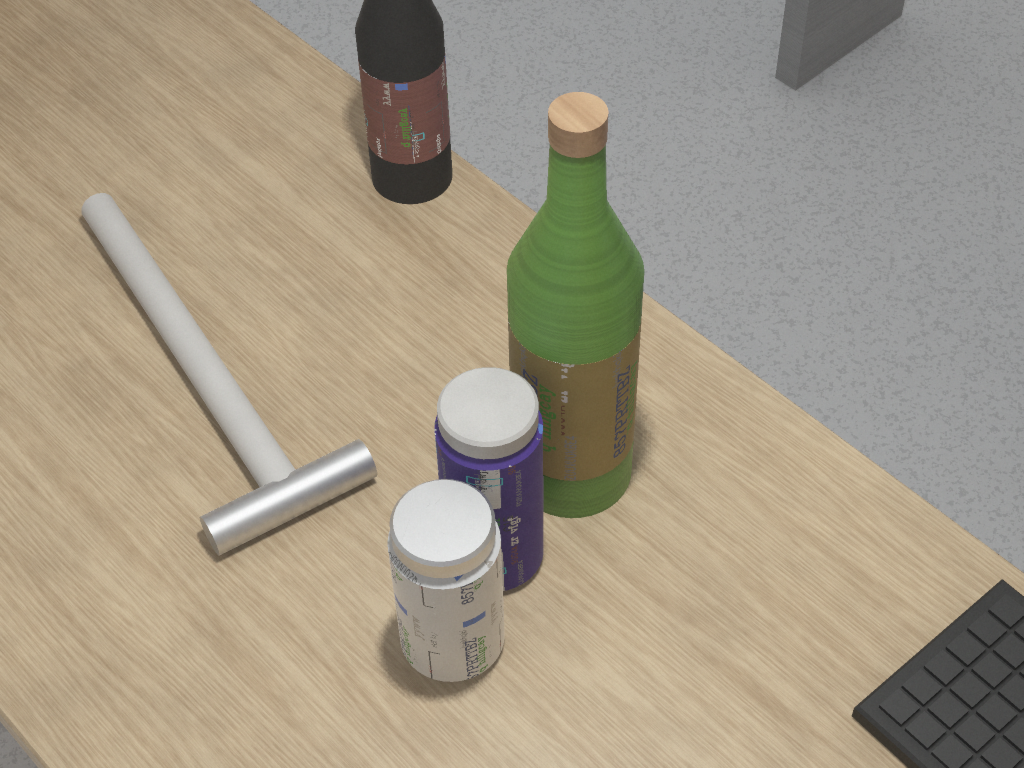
Please report the distance between the lens and the hammer at (226, 401).
=> Depth: 42.1 inches.
Which has more distance from the camera: the bottle at (578, 317) or pixel (154, 266)?
=> Pixel (154, 266).
distance camera the jar at (497, 458)
=> 35.5 inches from the camera.
Which of the two, pixel (434, 85) or pixel (444, 523), is further from the camera?
=> It's pixel (434, 85).
Can you estimate how far the jar at (497, 458) is from the hammer at (226, 401)?
=> About 9.6 inches apart.
I want to know how far pixel (223, 207) is from the camera.
=> Pixel (223, 207) sits about 47.9 inches away.
